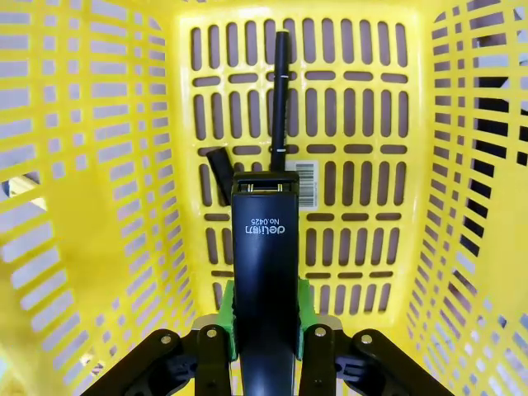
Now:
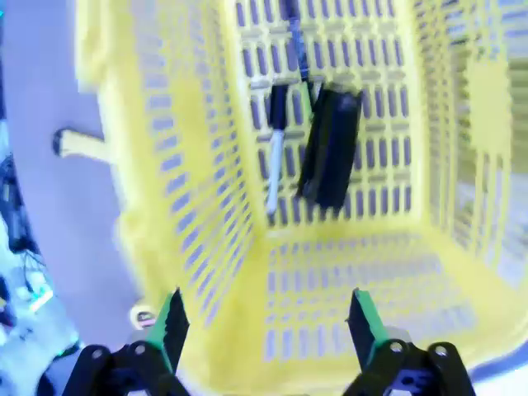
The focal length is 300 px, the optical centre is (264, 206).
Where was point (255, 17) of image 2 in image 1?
[212, 57]
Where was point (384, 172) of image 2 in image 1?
[360, 268]
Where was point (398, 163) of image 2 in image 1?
[379, 259]
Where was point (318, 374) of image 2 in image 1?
out of view
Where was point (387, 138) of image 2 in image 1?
[369, 229]
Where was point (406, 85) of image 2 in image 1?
[405, 164]
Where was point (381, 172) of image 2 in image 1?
[356, 268]
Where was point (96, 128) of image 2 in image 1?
hidden
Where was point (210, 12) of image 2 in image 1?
[148, 53]
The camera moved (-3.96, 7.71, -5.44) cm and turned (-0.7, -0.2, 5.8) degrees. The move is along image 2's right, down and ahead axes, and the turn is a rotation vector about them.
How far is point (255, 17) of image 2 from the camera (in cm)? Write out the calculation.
In image 1: (212, 57)
Lens distortion: too large to triangulate
Depth by eye ≈ 25.3 cm
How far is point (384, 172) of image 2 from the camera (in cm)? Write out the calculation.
In image 1: (360, 268)
Lens distortion: too large to triangulate
Depth by eye ≈ 29.7 cm
